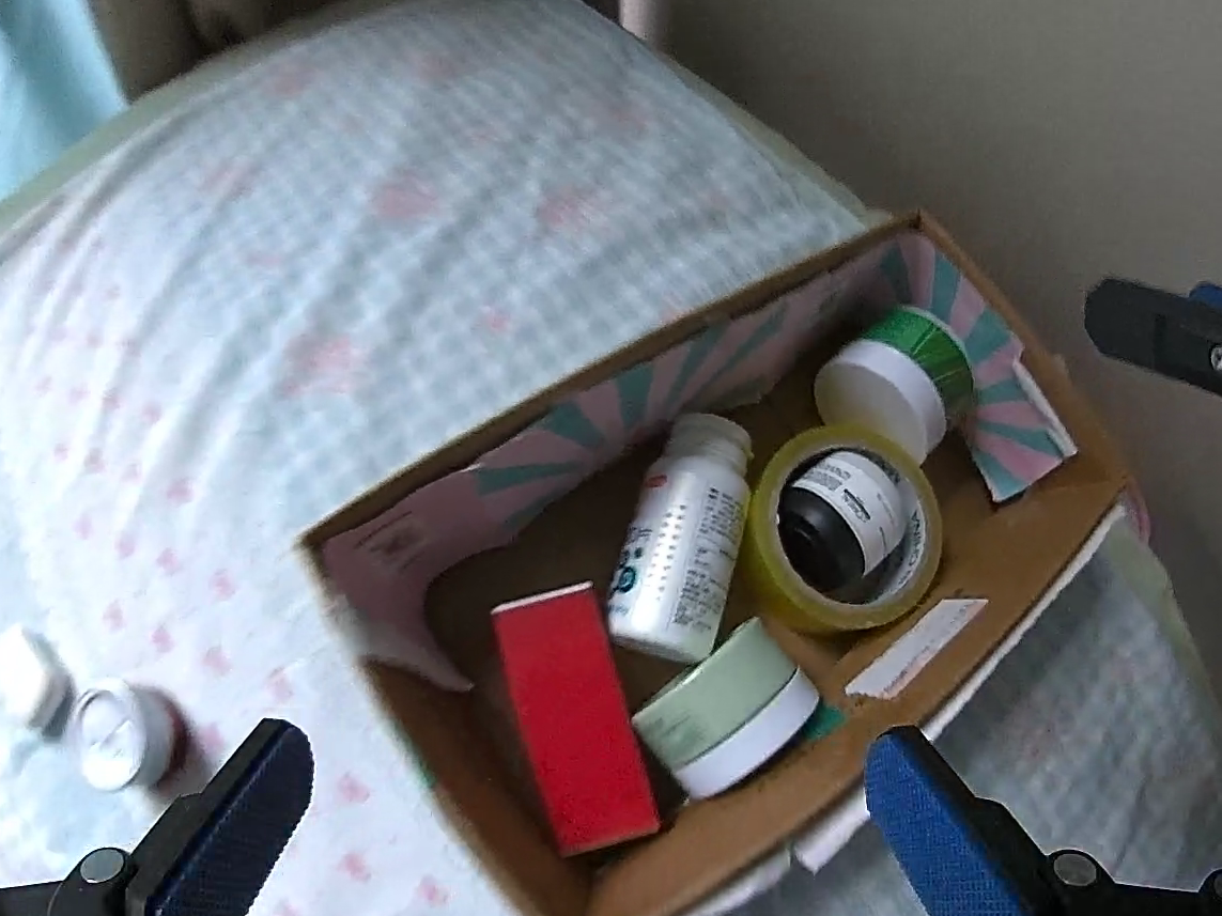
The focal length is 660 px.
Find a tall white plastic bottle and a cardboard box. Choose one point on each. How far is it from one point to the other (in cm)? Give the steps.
Tall white plastic bottle: pixel (683, 540), depth ≈ 26.8 cm
Cardboard box: pixel (421, 555), depth ≈ 26.9 cm
Gap in the image plane ≈ 10.9 cm
Depth gap = 26.9 − 26.8 = 0.1 cm
Distance = √(gap in the image plane² + depth gap²) = √(10.9² + 0.1²) = 10.9 cm
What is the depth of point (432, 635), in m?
0.289
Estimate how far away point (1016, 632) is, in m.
0.214
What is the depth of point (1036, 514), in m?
0.271
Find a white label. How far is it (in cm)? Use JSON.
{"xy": [885, 680], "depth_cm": 24.0}
